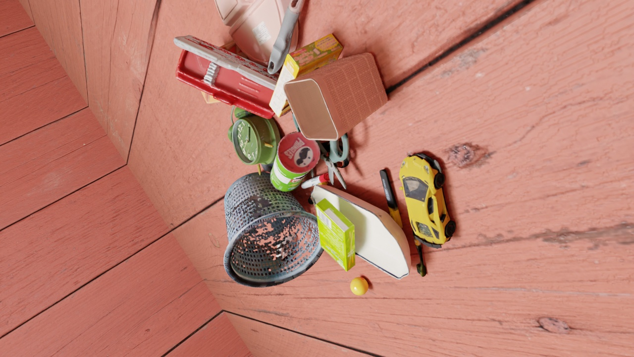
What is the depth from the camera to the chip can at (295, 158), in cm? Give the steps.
Edges: (307, 138), (275, 188)
Real size parallel to the image plane ≈ 11.2 cm
Size in the image = √((307 − 275)² + (188 − 138)²) = 59 px
Focal length ≈ 450 px
Distance from the camera = focal length × real size / size in the image = 450 × 11.2 / 59 = 85.4 cm
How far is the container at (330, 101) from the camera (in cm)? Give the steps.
Edges: (295, 118), (382, 80)
Real size parallel to the image plane ≈ 13.5 cm
Size in the image = √((382 − 295)² + (118 − 80)²) = 95 px
Distance from the camera = focal length × real size / size in the image = 450 × 13.5 / 95 = 63.9 cm
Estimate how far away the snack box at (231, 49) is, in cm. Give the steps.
Edges: (235, 44), (205, 102)
Real size parallel to the image plane ≈ 13.2 cm
Size in the image = √((235 − 205)² + (102 − 44)²) = 65 px
Distance from the camera = focal length × real size / size in the image = 450 × 13.2 / 65 = 91.4 cm
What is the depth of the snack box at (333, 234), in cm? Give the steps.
Edges: (323, 198), (347, 270)
Real size parallel to the image plane ≈ 15.0 cm
Size in the image = √((347 − 323)² + (270 − 198)²) = 76 px
Distance from the camera = focal length × real size / size in the image = 450 × 15.0 / 76 = 88.8 cm
